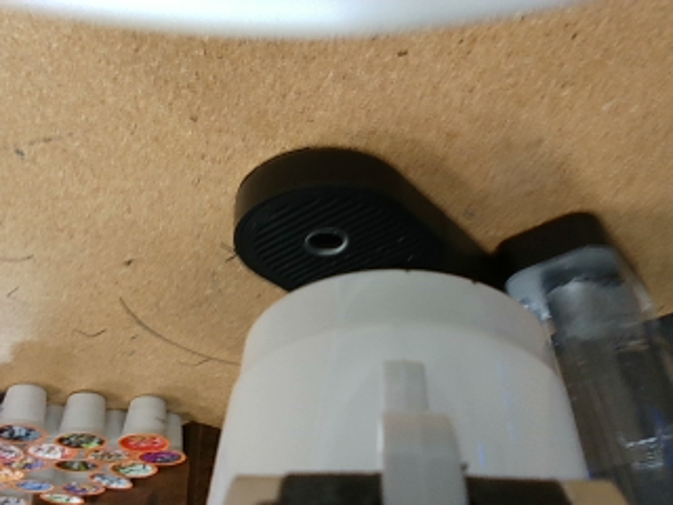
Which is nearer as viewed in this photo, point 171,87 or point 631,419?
point 171,87

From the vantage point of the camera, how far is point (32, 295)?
1.627 ft

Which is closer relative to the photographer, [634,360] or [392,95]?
[392,95]

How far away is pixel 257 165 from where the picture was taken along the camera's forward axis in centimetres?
38.9

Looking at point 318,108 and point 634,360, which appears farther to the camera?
point 634,360

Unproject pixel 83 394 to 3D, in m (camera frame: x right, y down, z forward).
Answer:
(-0.262, 0.142, 0.642)

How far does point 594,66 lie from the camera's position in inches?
13.52

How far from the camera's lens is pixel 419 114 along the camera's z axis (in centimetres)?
36.3

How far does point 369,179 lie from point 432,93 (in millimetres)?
59

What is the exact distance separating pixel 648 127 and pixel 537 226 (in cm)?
10.3

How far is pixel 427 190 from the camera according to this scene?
0.419 metres

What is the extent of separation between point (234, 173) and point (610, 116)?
225mm

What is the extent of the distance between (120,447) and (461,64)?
0.526 m

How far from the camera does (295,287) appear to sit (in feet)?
1.473

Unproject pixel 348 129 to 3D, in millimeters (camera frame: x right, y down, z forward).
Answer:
(0, -70, 369)

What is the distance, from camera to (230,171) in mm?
393

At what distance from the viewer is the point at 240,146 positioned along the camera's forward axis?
1.233 feet

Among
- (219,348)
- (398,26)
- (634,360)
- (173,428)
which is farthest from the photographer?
(173,428)

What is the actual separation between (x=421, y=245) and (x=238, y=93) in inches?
5.94

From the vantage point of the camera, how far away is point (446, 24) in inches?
12.43

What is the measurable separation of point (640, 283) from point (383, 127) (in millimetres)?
247

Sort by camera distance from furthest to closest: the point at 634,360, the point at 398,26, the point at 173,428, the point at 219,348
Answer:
1. the point at 173,428
2. the point at 219,348
3. the point at 634,360
4. the point at 398,26

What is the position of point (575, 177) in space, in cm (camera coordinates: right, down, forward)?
(14.7, -4.8, 41.8)
